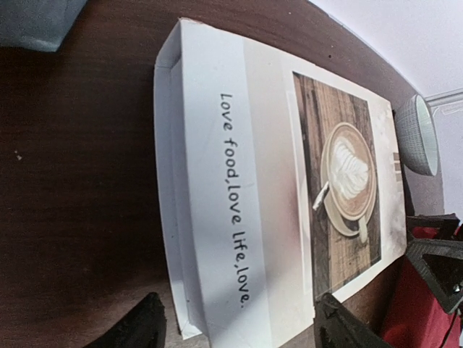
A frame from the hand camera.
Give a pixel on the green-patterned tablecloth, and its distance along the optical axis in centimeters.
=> Can't see any green-patterned tablecloth
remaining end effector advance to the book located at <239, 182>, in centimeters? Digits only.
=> 2.4
